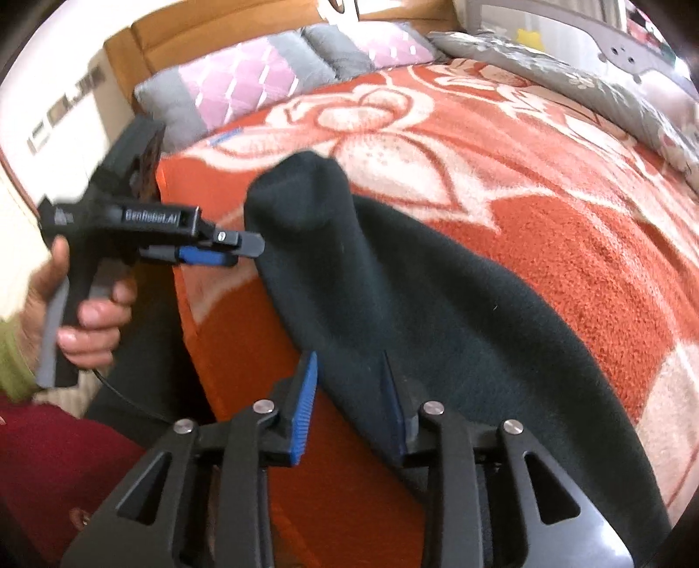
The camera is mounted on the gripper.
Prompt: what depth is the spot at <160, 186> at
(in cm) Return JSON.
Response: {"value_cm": 47.3}

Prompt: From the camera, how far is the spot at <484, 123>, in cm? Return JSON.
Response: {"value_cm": 38.0}

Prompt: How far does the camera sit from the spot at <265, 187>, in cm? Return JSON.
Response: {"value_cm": 26.0}

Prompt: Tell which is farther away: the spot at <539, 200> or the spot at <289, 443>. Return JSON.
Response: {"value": "spot at <539, 200>"}

